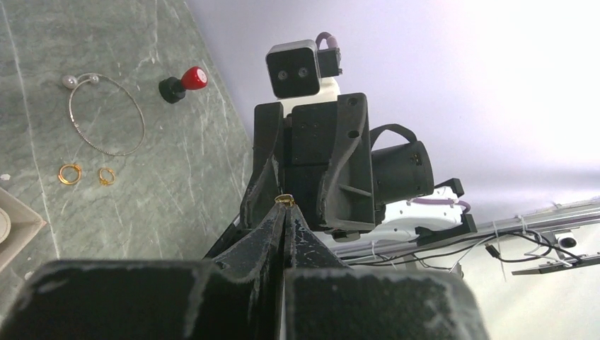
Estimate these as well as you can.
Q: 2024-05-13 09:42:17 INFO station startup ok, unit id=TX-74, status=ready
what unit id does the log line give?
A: the unit id is TX-74.
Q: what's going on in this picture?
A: a wrist or gripper camera looks over a grey-green veined surface with some jewelry on it, while another black robot gripper faces it and a small ring sits between the two grippers.
Q: Depth estimate for the red-capped bottle located at [183, 82], please. [m] Roughly is fine. Leave out the unit.
A: 0.50
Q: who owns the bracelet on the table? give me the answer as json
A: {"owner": null, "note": "can't tell from the photo"}
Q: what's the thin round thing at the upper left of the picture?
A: it's a thin open bangle with little balls at its ends.
